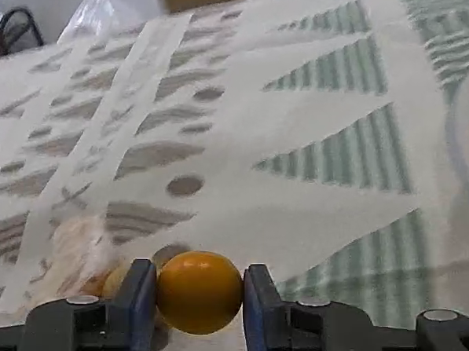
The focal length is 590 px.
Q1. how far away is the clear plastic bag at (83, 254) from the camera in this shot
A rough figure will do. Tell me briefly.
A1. It's 24 cm away.

